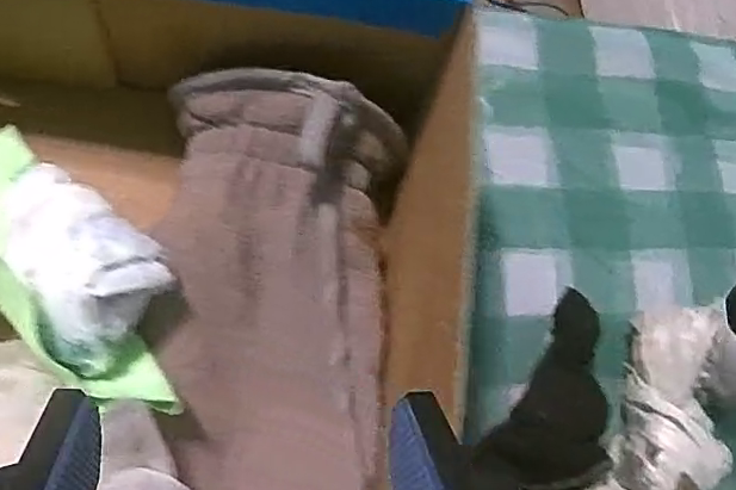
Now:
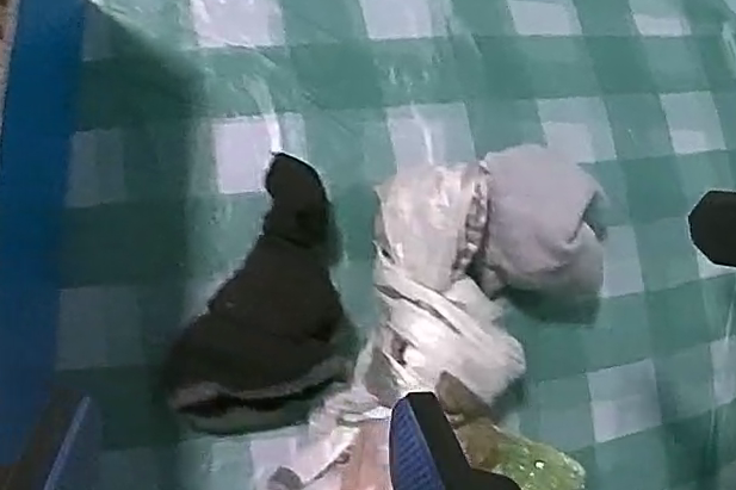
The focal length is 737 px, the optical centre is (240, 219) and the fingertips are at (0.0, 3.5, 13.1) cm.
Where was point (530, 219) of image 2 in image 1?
out of view
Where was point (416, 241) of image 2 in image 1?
[668, 368]
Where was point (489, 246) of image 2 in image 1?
[711, 373]
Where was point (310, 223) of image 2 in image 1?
[587, 347]
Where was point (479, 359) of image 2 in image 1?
[706, 462]
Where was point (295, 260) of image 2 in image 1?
[583, 379]
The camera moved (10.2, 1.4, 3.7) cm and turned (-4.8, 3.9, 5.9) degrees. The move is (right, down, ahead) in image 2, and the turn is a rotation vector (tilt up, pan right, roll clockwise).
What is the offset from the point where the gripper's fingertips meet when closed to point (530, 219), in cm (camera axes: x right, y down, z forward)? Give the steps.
Same point in image 1: out of view, so can't triangulate
Depth by eye ≈ 22.6 cm
Right of the camera ≈ 9.4 cm
Down from the camera ≈ 0.0 cm
Offset = (right, down, depth) - fingertips = (9.4, 0.0, 22.6) - (0.0, 3.5, 13.1) = (9.4, -3.5, 9.5) cm
If I closed now, would that point be between the fingertips? no
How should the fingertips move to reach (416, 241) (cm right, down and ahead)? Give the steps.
Same point in image 1: (668, 368)
Lens distortion: too large to triangulate
Depth by eye ≈ 23.3 cm
Right of the camera = (x - centre x) · depth / focal length = (416 - 240) · 23.3 / 737 = 5.6 cm
Down from the camera = (y - centre y) · depth / focal length = (241 - 219) · 23.3 / 737 = 0.7 cm
Offset = (right, down, depth) - fingertips = (5.6, 0.7, 23.3) - (0.0, 3.5, 13.1) = (5.6, -2.8, 10.2) cm
If I closed now, would that point be between the fingertips? no
